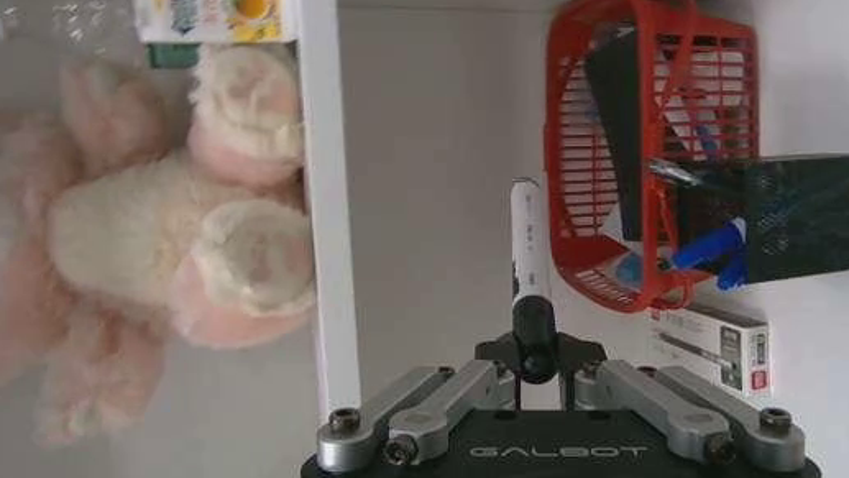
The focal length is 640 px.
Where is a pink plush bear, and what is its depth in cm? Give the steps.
Position in the image: (127, 242)
Edges: (128, 73), (155, 388)
Size in the image = sqrt((155 - 128)^2 + (388 - 73)^2) = 316 px
Actual size ≈ 19.8 cm
Depth = focal length * actual size / size in the image = 640 * 19.8 / 316 = 40.1 cm
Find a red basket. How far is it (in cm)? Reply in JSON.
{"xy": [697, 61], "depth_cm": 46.6}
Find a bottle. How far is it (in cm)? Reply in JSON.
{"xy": [73, 13], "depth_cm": 36.5}
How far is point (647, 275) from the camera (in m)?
0.455
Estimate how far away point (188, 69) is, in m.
0.424
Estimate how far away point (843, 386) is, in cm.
43.3
